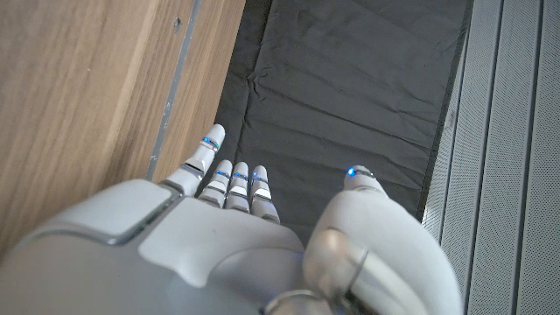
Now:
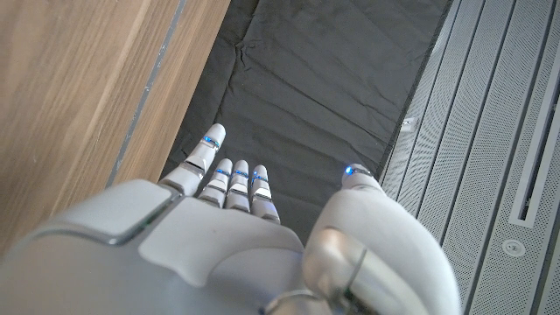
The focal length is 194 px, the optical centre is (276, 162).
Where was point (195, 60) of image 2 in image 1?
[207, 105]
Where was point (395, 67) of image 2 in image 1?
[424, 64]
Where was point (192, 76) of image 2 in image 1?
[207, 121]
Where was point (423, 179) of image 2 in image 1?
[474, 179]
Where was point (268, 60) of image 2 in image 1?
[282, 86]
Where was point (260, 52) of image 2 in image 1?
[273, 78]
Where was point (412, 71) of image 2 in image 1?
[445, 63]
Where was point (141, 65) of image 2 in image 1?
[142, 134]
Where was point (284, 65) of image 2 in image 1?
[301, 86]
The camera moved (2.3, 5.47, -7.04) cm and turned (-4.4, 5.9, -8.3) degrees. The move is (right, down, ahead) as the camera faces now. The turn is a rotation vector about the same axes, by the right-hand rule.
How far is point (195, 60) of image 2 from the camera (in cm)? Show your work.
Match in image 1: (207, 105)
Lens distortion: small, but non-square pixels can throw off triangulation
Depth by eye ≈ 45.8 cm
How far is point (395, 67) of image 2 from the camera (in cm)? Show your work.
Match in image 1: (424, 64)
Lens distortion: small, but non-square pixels can throw off triangulation
Depth by eye ≈ 87.2 cm
